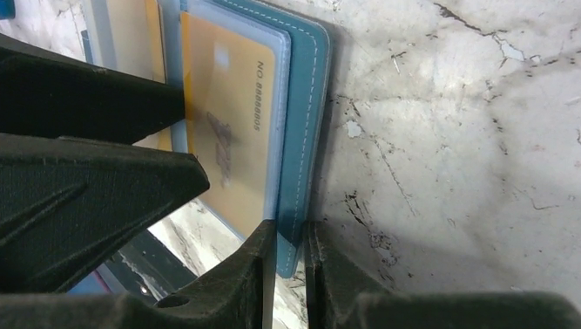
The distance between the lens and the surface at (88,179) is 11.0 cm.
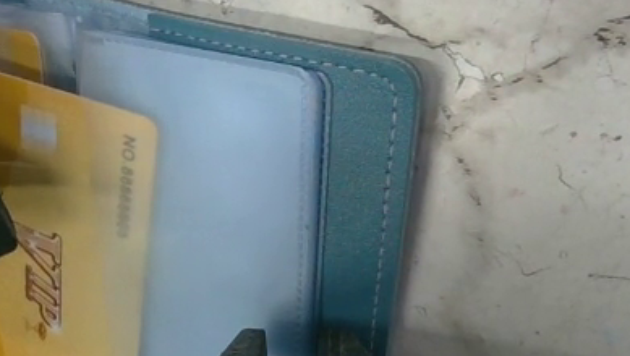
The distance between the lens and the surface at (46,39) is 15.8 cm.
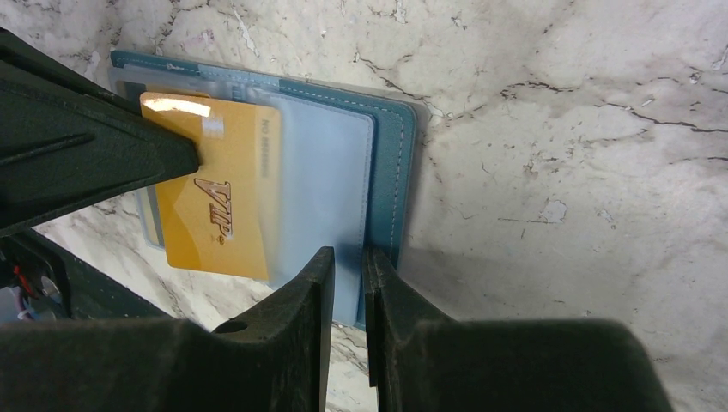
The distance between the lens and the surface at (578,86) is 9.9 cm.
